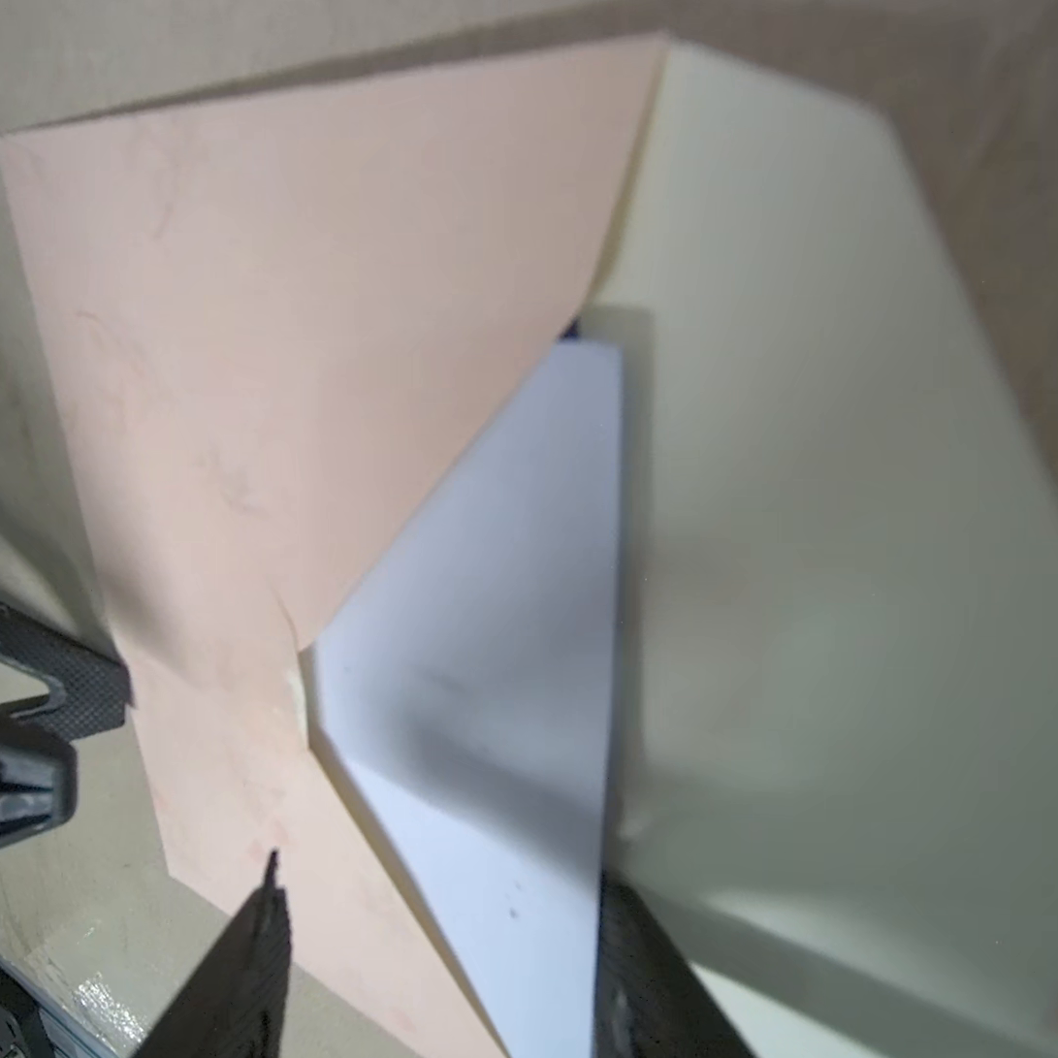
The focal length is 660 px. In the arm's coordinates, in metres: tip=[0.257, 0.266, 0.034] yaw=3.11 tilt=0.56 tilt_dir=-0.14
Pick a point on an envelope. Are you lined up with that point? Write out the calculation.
Envelope: pixel (908, 839)
Going straight down, the gripper lands at: (489, 848)
Error right in the picture ≈ 0.051 m
Error up in the picture ≈ 0.028 m
Picture right, in the arm's axes = (cos(yaw), sin(yaw)) = (cos(3.11), sin(3.11)) = (-1.000, 0.032)
Picture up, in the arm's axes = (-sin(yaw), cos(yaw)) = (-0.032, -1.000)
Move = error right * picture right + error up * picture up = 0.051 * (-1.000, 0.032) + 0.028 * (-0.032, -1.000) = (-0.052, -0.026) m
Target = tip + move = (0.257, 0.266) + (-0.052, -0.026) = (0.205, 0.240) m
Length of the move = sqrt((-0.052)^2 + (-0.026)^2) = 0.058 m
Lined up (within 0.02 m)? 0.058 >= 0.02, so no
